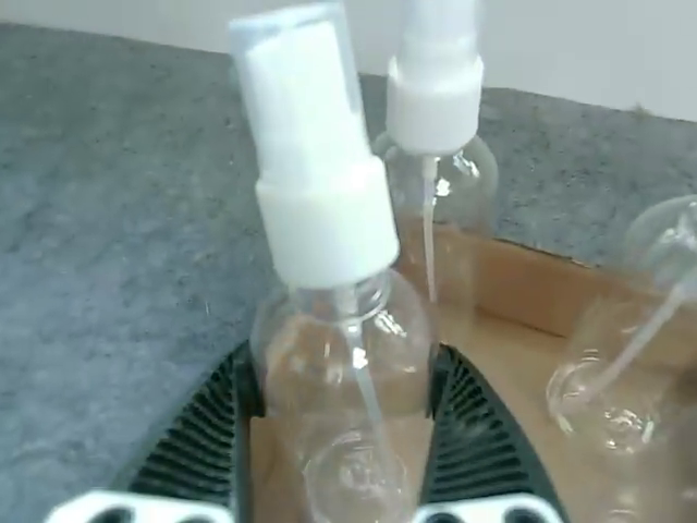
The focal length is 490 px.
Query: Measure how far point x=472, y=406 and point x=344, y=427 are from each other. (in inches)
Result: roughly 1.1in
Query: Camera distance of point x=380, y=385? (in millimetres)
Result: roughly 98mm
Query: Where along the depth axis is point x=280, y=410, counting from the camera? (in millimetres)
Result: roughly 105mm
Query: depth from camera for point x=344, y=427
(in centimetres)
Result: roughly 10.6cm
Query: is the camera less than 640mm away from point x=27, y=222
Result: yes
